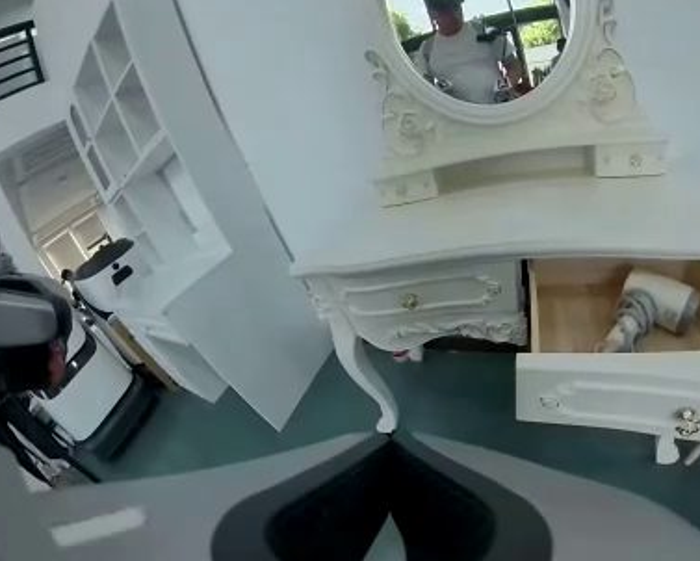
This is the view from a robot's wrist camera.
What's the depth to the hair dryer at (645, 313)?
270 millimetres

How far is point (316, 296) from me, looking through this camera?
715 millimetres

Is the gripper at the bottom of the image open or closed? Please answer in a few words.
Closed, with the tips together

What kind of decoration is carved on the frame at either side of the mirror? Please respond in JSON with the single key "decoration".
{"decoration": "floral scrollwork"}

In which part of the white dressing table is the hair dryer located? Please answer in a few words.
In the open right-hand drawer

